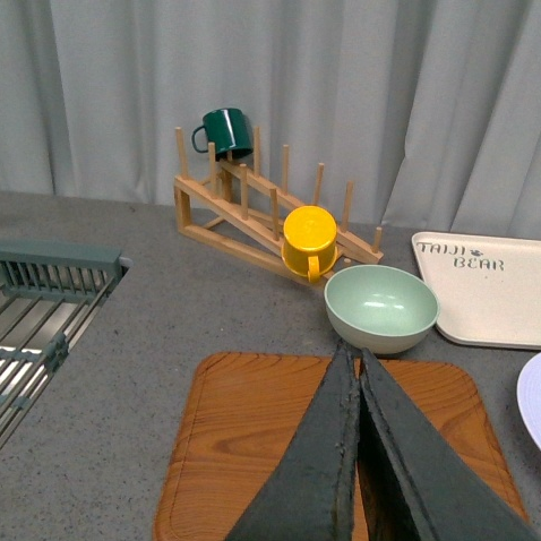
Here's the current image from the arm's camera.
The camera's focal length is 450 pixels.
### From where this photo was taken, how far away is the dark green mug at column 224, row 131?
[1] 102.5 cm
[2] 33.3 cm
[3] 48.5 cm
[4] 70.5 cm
4

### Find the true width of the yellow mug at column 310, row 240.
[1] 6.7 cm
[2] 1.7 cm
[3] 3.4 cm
1

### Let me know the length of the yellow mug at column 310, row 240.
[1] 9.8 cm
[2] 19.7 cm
1

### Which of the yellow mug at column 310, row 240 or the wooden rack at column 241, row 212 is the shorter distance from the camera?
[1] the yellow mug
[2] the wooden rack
1

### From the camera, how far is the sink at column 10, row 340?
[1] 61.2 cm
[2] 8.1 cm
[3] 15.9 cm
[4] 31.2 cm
1

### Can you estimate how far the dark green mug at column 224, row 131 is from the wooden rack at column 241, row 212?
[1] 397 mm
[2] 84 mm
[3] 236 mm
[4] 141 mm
4

